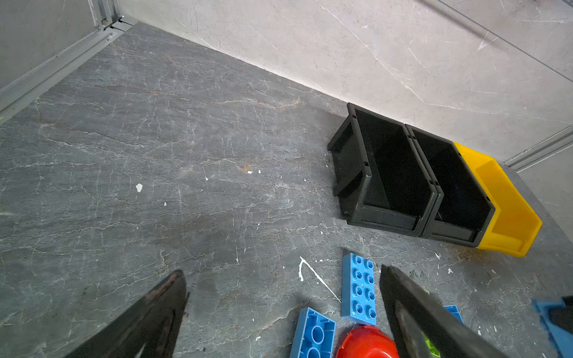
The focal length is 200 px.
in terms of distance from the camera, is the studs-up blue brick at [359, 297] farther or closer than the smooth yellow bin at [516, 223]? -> Closer
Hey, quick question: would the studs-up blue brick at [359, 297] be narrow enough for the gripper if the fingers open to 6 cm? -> Yes
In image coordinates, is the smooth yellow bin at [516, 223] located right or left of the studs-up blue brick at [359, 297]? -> Right
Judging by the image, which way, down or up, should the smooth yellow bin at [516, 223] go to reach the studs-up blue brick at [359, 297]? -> Down
